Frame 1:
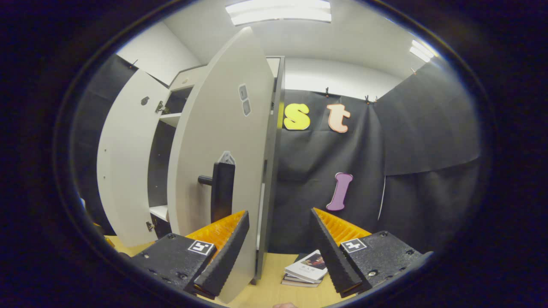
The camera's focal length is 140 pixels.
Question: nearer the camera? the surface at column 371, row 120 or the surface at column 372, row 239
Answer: surface at column 372, row 239

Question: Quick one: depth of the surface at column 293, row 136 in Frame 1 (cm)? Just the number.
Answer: 85.7

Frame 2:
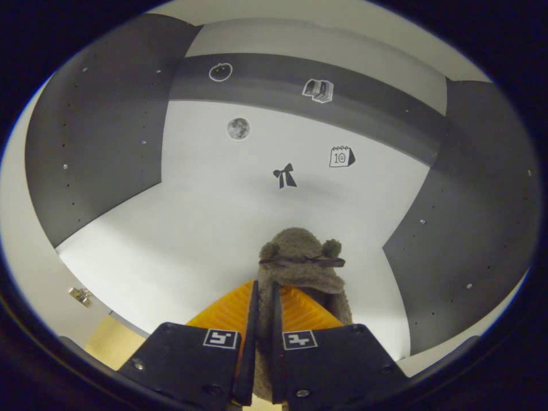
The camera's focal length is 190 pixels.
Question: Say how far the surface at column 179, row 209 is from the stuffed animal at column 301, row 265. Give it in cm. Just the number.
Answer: 24.8

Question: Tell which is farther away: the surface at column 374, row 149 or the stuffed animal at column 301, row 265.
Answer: surface at column 374, row 149

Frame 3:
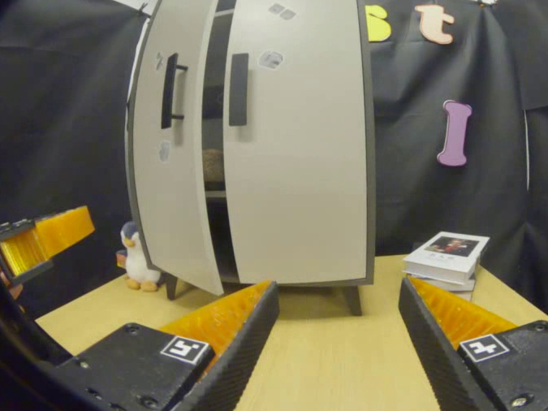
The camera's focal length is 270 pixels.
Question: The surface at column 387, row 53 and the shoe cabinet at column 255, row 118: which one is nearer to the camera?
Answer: shoe cabinet at column 255, row 118

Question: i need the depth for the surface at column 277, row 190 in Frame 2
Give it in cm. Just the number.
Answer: 31.1

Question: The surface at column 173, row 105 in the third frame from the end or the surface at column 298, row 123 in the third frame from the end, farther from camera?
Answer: surface at column 298, row 123 in the third frame from the end

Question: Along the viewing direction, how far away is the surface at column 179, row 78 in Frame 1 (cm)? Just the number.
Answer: 42.1

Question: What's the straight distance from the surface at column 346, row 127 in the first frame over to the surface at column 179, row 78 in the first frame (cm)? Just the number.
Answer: 105.6

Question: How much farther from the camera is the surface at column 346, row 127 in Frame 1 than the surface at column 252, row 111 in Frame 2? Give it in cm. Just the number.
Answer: 57.9

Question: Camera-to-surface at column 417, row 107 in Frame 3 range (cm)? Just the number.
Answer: 79.3

